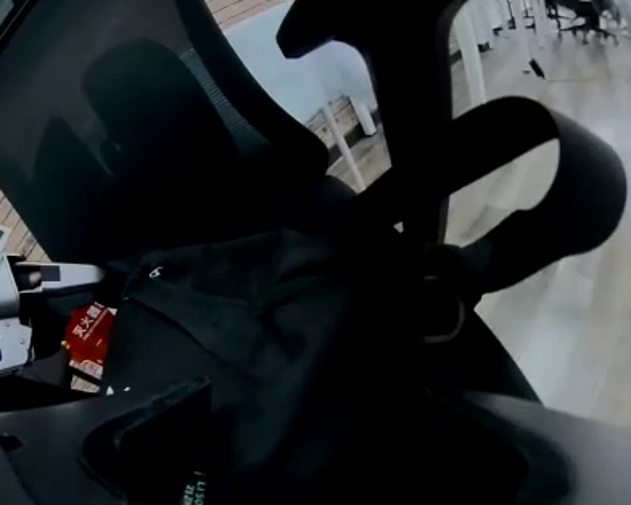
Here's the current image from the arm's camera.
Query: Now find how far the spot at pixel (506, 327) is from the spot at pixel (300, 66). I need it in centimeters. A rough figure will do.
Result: 89
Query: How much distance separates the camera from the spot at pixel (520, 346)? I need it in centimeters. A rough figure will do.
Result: 52
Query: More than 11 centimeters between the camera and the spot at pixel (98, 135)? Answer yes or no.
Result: yes
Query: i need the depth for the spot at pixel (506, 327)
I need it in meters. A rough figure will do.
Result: 0.56
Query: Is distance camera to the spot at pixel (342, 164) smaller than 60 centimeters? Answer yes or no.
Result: no
